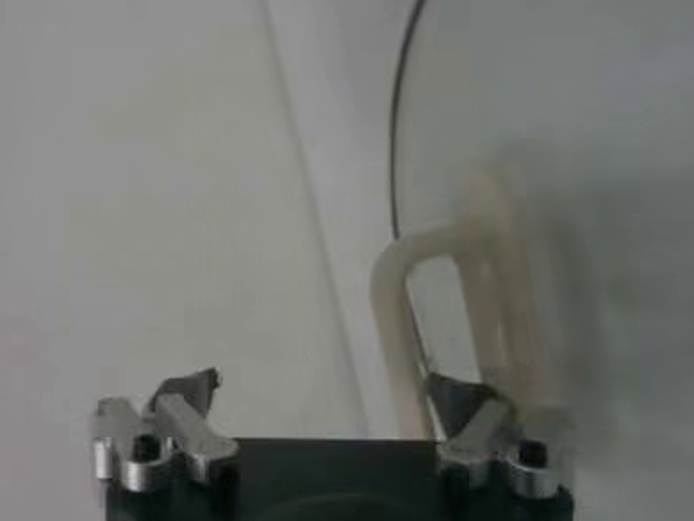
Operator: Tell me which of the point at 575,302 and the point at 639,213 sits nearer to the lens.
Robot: The point at 639,213.
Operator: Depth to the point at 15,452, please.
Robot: 46.5 centimeters.
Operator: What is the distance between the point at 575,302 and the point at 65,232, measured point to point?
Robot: 40.5 centimeters.
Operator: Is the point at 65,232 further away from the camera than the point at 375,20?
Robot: Yep.
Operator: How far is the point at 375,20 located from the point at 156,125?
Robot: 25.4 centimeters.
